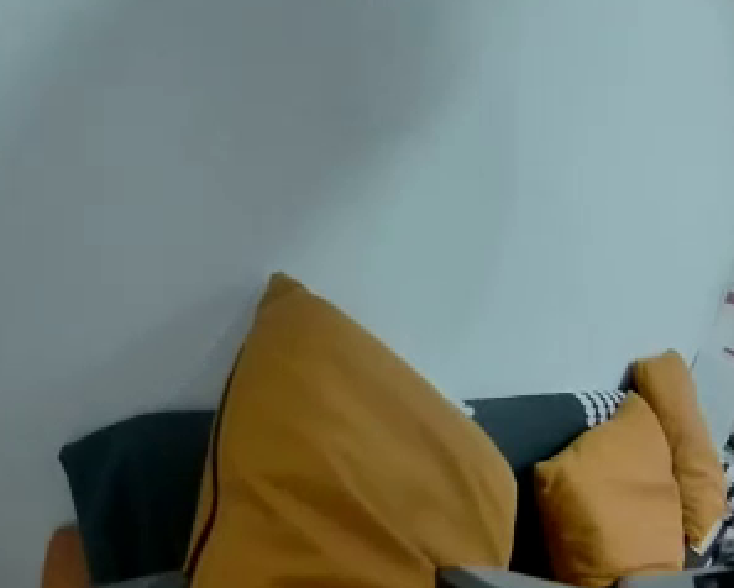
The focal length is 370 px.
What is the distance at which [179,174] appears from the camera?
26.5cm

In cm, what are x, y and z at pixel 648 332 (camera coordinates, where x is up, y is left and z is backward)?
(-6.8, -78.5, -93.2)

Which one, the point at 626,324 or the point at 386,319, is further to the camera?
the point at 626,324

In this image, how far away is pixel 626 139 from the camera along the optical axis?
61.8 cm

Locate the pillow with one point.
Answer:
[347, 584]

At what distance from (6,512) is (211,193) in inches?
13.27

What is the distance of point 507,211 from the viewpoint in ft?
1.576

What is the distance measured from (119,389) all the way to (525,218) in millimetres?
512

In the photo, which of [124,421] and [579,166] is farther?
[579,166]

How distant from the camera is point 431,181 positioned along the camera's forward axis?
40.2 cm

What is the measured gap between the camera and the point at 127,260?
25.3cm

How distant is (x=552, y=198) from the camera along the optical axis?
20.81 inches

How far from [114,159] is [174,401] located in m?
0.203

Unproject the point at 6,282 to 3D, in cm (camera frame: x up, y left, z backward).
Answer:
(2.4, 25.5, -20.2)

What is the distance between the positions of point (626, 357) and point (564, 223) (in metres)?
0.539

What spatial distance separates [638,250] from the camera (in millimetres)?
749

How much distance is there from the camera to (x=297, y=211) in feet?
1.074

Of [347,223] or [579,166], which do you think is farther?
[579,166]
